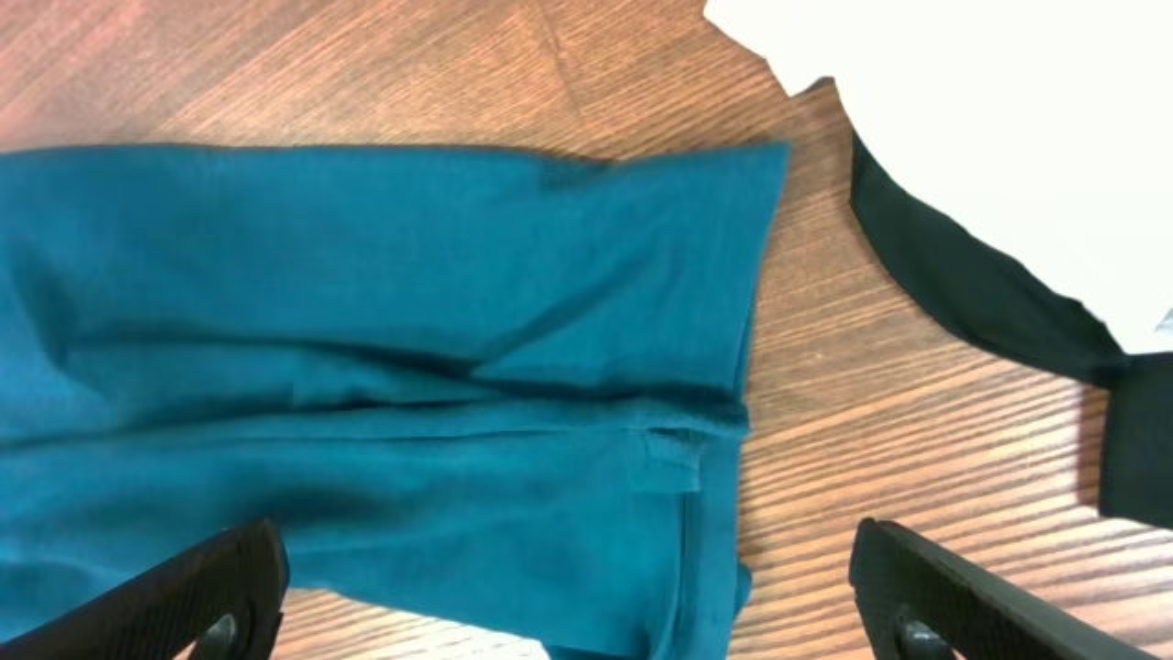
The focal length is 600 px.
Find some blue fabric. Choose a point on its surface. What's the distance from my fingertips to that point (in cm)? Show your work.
Where the fingertips would meet: at (579, 546), depth ≈ 9.5 cm
Blue fabric: at (389, 347), depth ≈ 30.5 cm
Forward = object depth - fingertip depth = 30.5 - 9.5 = 21.0 cm
Right of the fingertips ≈ -9.8 cm
Down from the fingertips ≈ -2.5 cm
Straight-line distance = √(forward² + right² + down²) = √(21.0² + (-9.8)² + (-2.5)²) = 23.3 cm
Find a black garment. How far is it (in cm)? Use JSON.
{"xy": [975, 290], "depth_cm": 22.6}
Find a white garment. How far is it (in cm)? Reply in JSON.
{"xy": [1008, 94], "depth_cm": 20.0}
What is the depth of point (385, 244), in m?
0.297
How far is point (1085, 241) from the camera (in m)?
0.205
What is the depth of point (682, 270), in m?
0.256
